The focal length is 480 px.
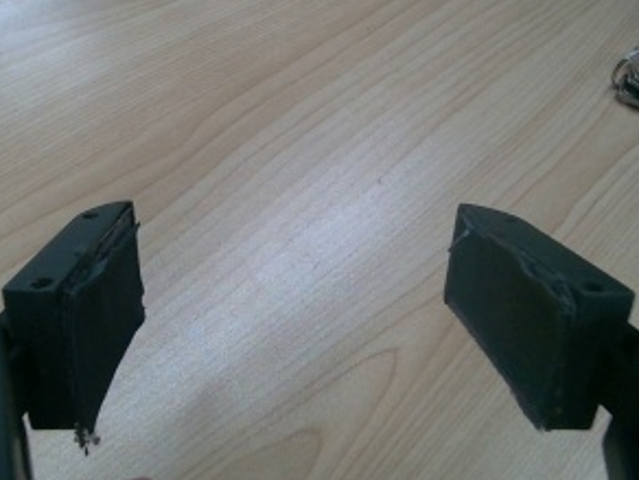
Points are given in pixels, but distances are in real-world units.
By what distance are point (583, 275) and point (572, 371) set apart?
0.015 metres

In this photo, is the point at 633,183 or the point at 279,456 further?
the point at 633,183

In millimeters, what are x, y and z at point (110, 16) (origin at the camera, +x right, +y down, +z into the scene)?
(-109, -116, 235)

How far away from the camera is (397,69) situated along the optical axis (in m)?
0.244

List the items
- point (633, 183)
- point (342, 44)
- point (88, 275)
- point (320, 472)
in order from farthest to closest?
point (342, 44), point (633, 183), point (320, 472), point (88, 275)

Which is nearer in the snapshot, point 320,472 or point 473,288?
point 473,288

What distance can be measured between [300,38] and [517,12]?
0.127 metres

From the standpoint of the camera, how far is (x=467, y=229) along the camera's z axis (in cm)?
10.2

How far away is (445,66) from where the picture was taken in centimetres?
24.9

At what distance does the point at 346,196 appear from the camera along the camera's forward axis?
0.201 meters

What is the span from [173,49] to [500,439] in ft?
0.715

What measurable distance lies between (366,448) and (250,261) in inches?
2.99

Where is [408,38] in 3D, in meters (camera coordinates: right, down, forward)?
(0.046, -0.106, 0.257)

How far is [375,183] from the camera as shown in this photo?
0.207 metres

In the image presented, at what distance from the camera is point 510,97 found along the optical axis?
9.61 inches

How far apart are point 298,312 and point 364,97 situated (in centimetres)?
11.4

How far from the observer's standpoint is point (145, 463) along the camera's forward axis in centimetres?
14.2

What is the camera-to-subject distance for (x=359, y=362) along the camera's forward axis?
168 millimetres

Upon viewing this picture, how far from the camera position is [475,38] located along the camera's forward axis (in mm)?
264

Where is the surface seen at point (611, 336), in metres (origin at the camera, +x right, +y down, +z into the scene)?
(0.044, 0.015, 0.076)

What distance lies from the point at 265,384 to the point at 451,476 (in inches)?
2.57

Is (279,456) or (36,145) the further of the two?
(36,145)

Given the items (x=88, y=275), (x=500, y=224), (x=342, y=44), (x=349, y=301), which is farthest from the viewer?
(x=342, y=44)
